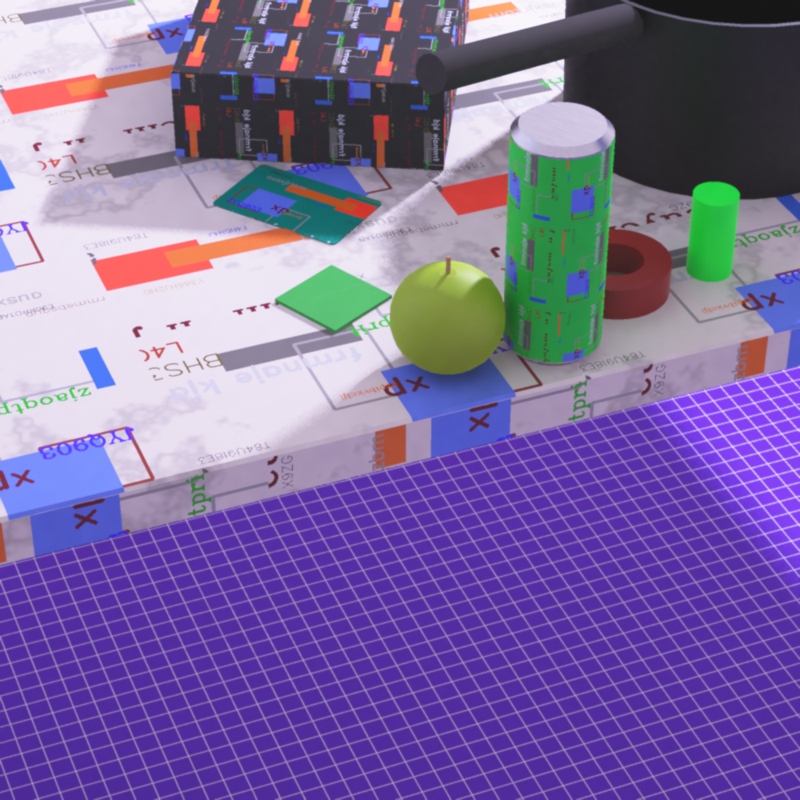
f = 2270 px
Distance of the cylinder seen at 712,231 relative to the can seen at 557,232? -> 14 centimetres.
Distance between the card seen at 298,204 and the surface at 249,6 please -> 16 centimetres.
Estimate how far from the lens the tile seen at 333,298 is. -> 125 centimetres.
